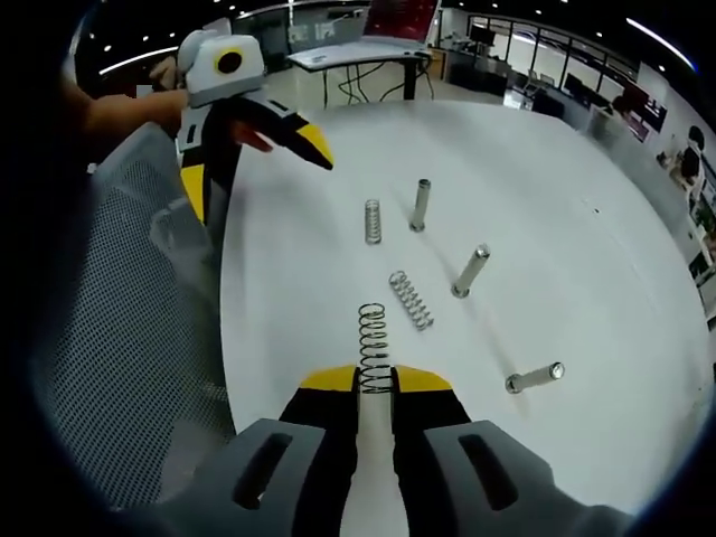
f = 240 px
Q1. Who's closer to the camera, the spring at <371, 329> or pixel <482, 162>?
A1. the spring at <371, 329>

